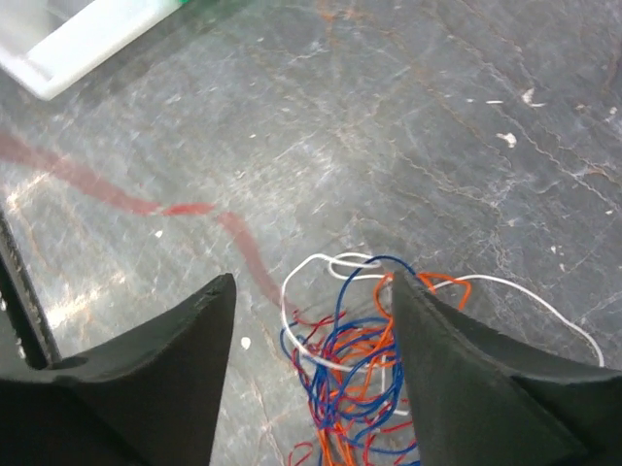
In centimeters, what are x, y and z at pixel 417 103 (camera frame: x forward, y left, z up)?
(24.6, -6.3, 7.7)

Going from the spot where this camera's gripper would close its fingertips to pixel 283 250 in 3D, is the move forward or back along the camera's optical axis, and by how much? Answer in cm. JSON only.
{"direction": "forward", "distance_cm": 12.2}

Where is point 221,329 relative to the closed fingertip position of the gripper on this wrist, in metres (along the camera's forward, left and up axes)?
(-0.026, 0.027, -0.011)

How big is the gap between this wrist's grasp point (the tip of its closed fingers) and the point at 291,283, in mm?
123

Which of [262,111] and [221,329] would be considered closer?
[221,329]

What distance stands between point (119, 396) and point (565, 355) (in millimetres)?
237

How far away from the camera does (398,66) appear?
0.249 m

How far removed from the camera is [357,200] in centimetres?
25.7

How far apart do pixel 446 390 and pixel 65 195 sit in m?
0.326

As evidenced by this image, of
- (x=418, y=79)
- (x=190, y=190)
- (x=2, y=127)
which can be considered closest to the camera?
(x=418, y=79)

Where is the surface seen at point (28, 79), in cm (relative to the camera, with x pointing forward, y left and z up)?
(28.0, 18.8, 10.3)

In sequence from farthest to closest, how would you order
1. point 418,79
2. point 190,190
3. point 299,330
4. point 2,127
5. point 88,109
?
1. point 2,127
2. point 88,109
3. point 190,190
4. point 299,330
5. point 418,79

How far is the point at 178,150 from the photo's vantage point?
29.4 cm

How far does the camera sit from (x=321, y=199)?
0.264m

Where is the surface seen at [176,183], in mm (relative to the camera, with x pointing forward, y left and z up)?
(294, 94, 35)

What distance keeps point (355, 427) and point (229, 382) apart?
0.088 metres

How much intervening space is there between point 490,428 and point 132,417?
0.184ft

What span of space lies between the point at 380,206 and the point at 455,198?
1.70 inches

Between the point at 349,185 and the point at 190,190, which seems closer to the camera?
the point at 349,185

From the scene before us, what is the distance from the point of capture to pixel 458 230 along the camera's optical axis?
0.788 feet

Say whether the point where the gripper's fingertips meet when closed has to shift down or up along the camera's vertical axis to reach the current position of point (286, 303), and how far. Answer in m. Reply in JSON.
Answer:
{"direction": "down", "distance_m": 0.028}

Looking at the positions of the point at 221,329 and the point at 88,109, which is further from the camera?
the point at 88,109

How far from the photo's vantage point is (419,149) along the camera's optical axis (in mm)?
246

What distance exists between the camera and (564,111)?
8.82 inches

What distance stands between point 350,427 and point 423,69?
22.2 centimetres

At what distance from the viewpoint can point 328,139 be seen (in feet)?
0.860

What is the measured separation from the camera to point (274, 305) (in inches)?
10.77
